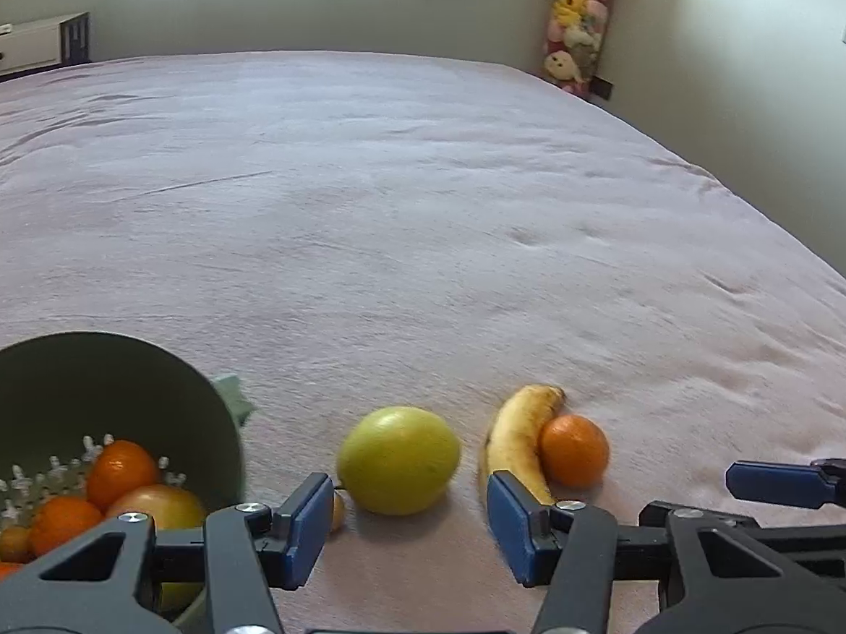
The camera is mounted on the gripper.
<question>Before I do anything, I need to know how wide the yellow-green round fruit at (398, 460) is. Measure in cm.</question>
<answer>6.4 cm.</answer>
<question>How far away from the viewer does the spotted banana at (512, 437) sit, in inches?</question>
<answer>13.0 in.</answer>
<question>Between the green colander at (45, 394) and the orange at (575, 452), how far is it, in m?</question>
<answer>0.332 m.</answer>
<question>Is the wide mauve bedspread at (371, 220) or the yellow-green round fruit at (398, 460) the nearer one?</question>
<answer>The yellow-green round fruit.</answer>
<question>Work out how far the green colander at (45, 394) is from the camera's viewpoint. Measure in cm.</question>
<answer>27.5 cm.</answer>
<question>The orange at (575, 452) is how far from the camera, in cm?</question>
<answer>32.5 cm.</answer>
